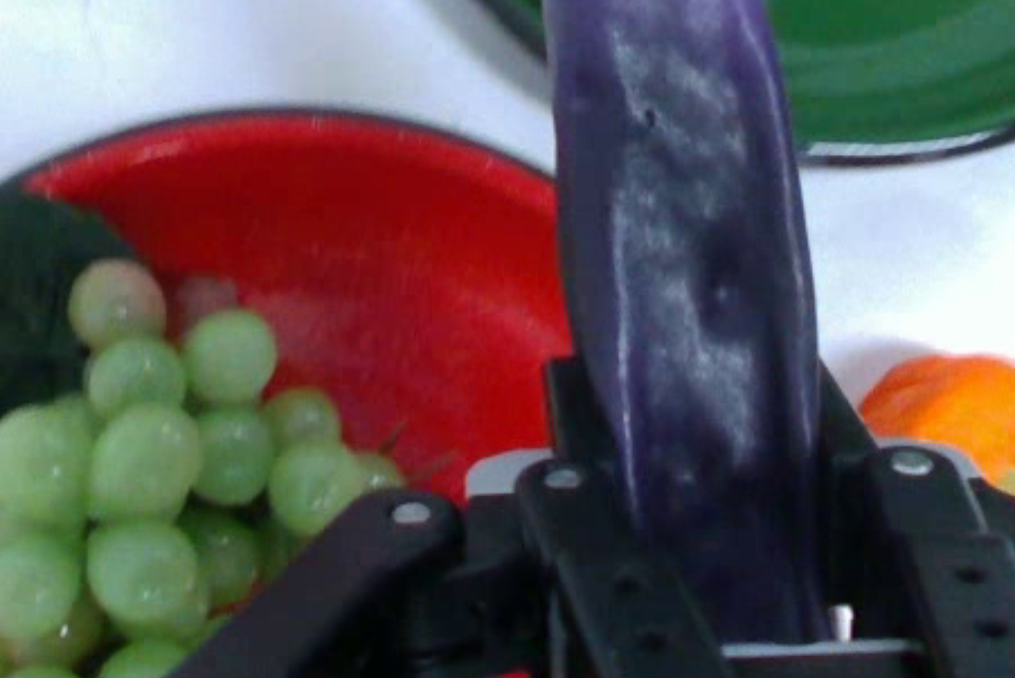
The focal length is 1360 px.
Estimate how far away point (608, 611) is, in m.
0.115
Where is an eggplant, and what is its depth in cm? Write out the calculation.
Pixel: (671, 185)
Opposite edges: (558, 200), (797, 171)
Span in pixels = sqrt((797 - 558)**2 + (200 - 171)**2) = 241 px
Real span ~ 2.9 cm
Distance from the camera = focal length * real span / span in pixels = 1360 * 2.9 / 241 = 16.4 cm
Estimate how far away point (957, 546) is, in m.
0.123
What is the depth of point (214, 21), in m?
0.338
